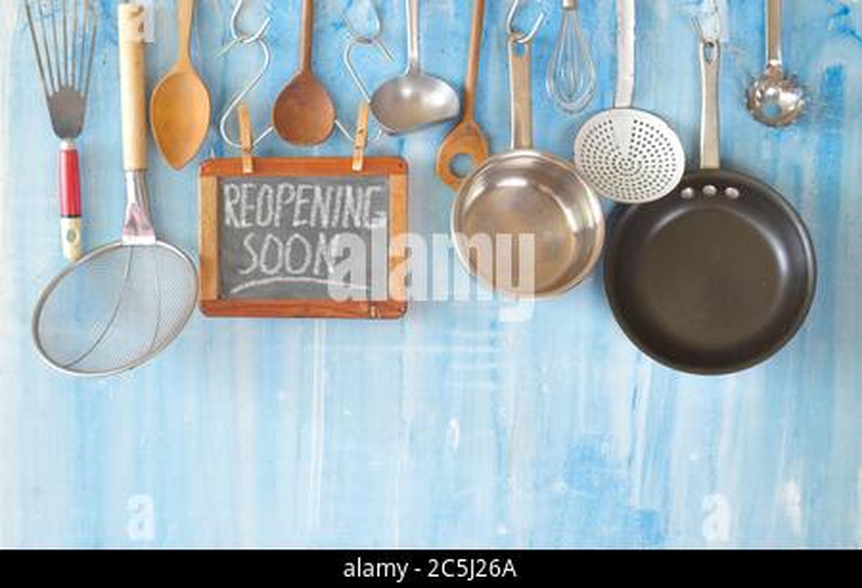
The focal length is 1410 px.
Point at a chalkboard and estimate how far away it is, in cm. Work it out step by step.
Location: (303, 238)
Edge pixels: (202, 240), (405, 232)
Size in the image = √((405 - 202)² + (240 - 232)²) = 203 px
Physical size ≈ 23.3 cm
Depth = focal length · physical size / size in the image = 1410 · 23.3 / 203 = 161.8 cm
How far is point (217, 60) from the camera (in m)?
1.612
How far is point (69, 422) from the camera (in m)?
1.658
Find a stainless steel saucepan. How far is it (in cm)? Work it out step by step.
Location: (527, 209)
Edge pixels: (512, 33), (535, 297)
Size in the image = √((535 - 512)² + (297 - 33)²) = 265 px
Physical size ≈ 30.1 cm
Depth = focal length · physical size / size in the image = 1410 · 30.1 / 265 = 160.2 cm
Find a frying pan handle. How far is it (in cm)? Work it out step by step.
Location: (709, 104)
Edge pixels: (709, 39), (711, 167)
Size in the image = √((711 - 709)² + (167 - 39)²) = 128 px
Physical size ≈ 14.5 cm
Depth = focal length · physical size / size in the image = 1410 · 14.5 / 128 = 159.7 cm
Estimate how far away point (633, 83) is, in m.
1.597
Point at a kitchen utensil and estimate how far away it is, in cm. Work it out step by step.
Location: (709, 261)
Edge pixels: (705, 372), (717, 43)
Size in the image = √((717 - 705)² + (372 - 43)²) = 329 px
Physical size ≈ 37.7 cm
Depth = focal length · physical size / size in the image = 1410 · 37.7 / 329 = 161.6 cm
